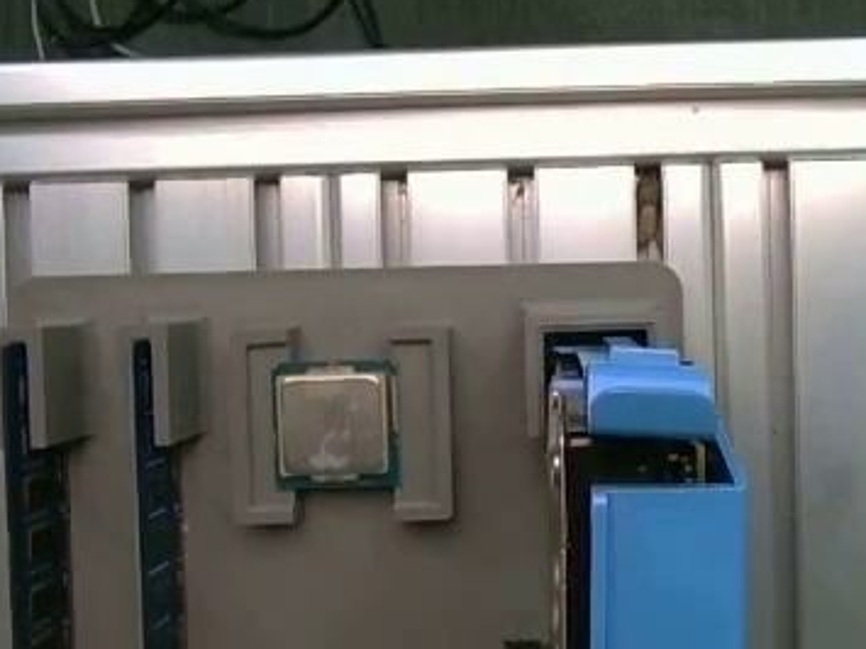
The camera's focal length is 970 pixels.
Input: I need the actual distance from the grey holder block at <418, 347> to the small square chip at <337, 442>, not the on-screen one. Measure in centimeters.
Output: roughly 3.6 cm
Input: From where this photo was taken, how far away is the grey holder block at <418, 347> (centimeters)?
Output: roughly 28.8 cm
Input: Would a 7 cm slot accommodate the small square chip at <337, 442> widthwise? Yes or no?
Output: yes
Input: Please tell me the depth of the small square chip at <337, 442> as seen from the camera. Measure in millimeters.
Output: roughly 284 mm
